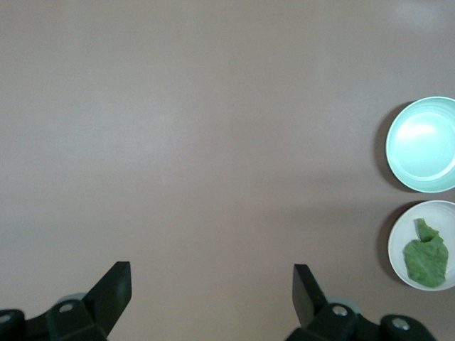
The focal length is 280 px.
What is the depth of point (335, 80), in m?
0.58
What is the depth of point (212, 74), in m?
0.57
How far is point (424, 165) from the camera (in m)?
0.58
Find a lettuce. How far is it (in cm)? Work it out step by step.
Position in the image: (426, 259)
Edge pixels: (421, 284), (429, 226)
Apparent size = √((429 − 421)² + (284 − 226)²) = 59 px
True size ≈ 12.9 cm
Distance from the camera = focal length × true size ÷ apparent size = 280 × 12.9 ÷ 59 = 61.2 cm
